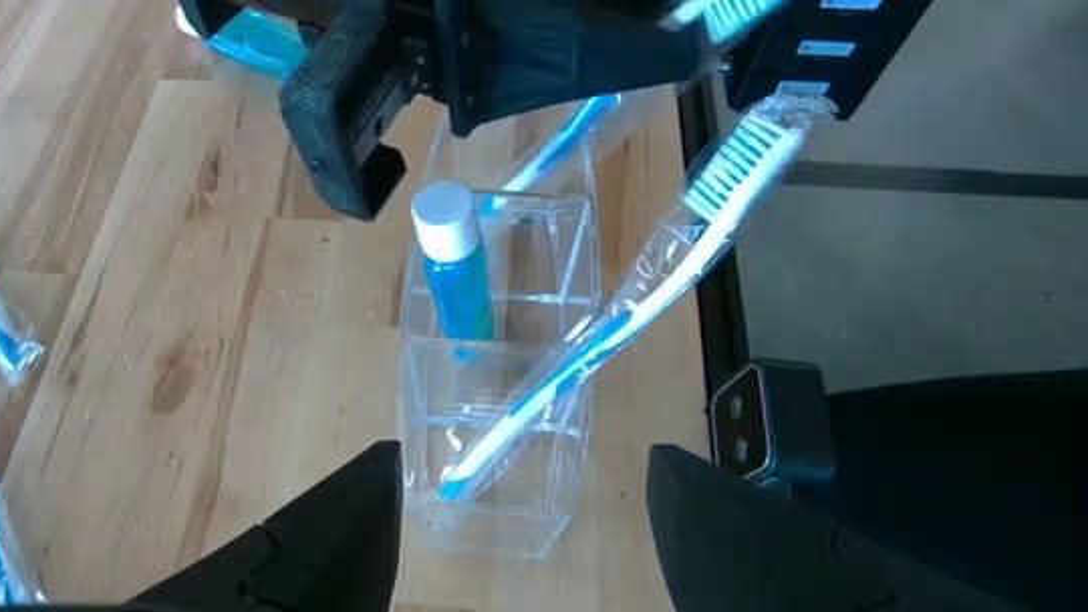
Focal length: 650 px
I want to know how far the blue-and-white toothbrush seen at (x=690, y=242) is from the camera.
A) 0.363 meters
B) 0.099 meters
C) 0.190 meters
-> C)
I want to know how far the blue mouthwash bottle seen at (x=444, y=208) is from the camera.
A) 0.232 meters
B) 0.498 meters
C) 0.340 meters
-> A)
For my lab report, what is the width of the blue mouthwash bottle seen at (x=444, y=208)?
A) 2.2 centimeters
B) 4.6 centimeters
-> A)
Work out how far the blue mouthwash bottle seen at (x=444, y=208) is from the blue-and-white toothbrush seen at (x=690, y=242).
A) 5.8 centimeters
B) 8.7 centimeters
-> B)
